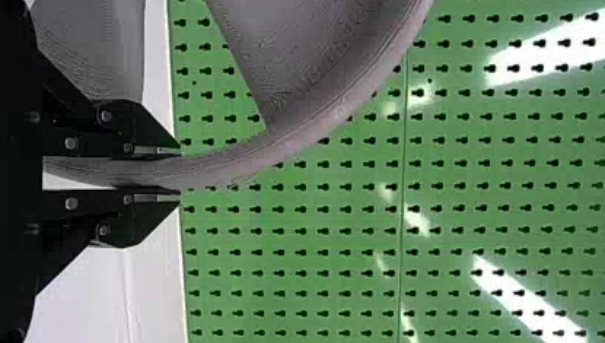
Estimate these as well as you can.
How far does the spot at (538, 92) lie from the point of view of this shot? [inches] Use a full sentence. From where the picture was taken, the spot at (538, 92) is about 25.9 inches away.
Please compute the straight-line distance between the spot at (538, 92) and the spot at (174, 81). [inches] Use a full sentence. The distance of the spot at (538, 92) from the spot at (174, 81) is about 30.6 inches.
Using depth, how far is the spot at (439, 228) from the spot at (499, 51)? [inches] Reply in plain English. Straight-line distance, the spot at (439, 228) to the spot at (499, 51): 15.5 inches.
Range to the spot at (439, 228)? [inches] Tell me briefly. The depth at the spot at (439, 228) is 27.5 inches.
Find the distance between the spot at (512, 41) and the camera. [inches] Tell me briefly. The depth at the spot at (512, 41) is 25.3 inches.
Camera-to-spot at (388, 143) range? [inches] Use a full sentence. The z-distance from the camera to the spot at (388, 143) is 26.6 inches.
